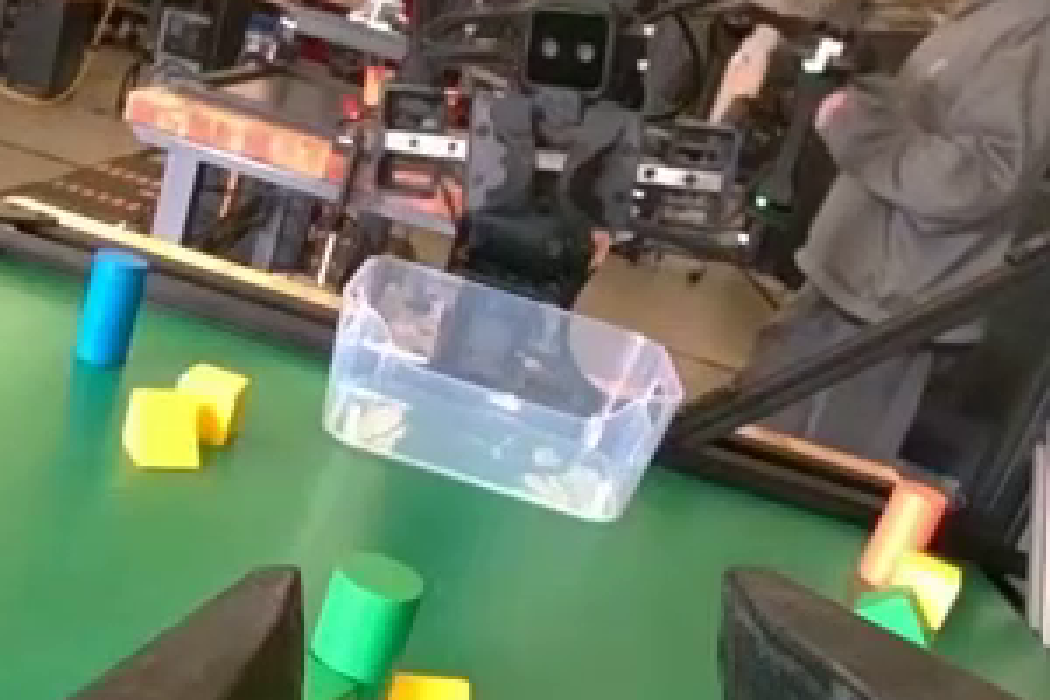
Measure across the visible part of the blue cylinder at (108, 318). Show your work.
True size ~ 6.5 cm
Edges: (98, 367), (123, 254)
Apparent size = sqrt((123 - 98)**2 + (367 - 254)**2) = 116 px
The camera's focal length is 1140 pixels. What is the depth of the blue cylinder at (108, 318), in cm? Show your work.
Distance = focal length * true size / apparent size = 1140 * 6.5 / 116 = 63.9 cm
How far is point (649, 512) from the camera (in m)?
0.67
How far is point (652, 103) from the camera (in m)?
0.60
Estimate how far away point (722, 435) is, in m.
0.79
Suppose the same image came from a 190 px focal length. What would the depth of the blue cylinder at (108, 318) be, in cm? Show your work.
Distance = focal length * true size / apparent size = 190 * 6.5 / 116 = 10.6 cm
